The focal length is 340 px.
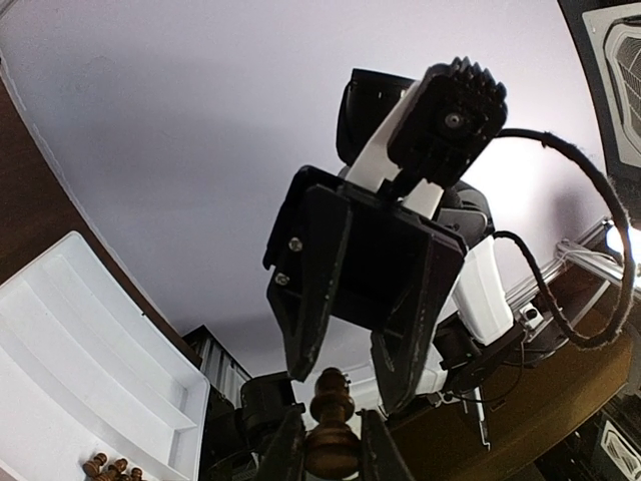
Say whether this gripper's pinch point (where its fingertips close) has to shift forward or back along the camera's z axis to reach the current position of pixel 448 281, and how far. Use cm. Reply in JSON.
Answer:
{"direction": "forward", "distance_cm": 5.0}

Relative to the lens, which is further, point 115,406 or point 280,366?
point 280,366

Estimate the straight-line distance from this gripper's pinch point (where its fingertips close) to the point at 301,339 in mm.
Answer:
30

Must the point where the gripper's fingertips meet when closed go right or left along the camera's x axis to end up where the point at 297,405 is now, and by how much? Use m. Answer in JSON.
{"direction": "left", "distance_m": 0.037}

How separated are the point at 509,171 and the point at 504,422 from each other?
8.390ft

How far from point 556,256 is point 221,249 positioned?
69.9cm

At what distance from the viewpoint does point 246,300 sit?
0.564 meters

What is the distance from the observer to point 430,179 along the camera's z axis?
0.473 ft

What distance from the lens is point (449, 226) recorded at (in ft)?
0.800

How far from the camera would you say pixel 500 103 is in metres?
0.111

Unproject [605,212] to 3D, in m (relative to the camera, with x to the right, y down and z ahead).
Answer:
(0.684, -0.093, 0.641)

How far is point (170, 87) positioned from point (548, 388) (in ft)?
10.253

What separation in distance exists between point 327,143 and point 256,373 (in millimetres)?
444

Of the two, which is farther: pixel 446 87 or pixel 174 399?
pixel 174 399

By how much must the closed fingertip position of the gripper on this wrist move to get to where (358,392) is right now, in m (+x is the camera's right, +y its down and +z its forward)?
(0.033, 0.115, 0.281)

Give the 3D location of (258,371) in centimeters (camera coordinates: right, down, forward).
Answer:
(-13.8, 23.6, 62.2)

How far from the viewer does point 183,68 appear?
42.1 cm

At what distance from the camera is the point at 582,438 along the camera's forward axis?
3.488 meters

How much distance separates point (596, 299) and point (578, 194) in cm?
25.4

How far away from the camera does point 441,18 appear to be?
454 mm

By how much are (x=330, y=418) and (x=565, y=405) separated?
3009 millimetres

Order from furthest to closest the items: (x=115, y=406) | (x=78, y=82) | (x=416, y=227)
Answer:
(x=78, y=82), (x=115, y=406), (x=416, y=227)

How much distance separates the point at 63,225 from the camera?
348mm

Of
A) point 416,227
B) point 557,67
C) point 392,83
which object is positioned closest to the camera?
point 416,227

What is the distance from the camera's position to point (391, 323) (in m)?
0.167

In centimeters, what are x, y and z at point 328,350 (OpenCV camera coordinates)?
(-0.3, 19.7, 64.9)

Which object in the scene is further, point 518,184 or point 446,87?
point 518,184
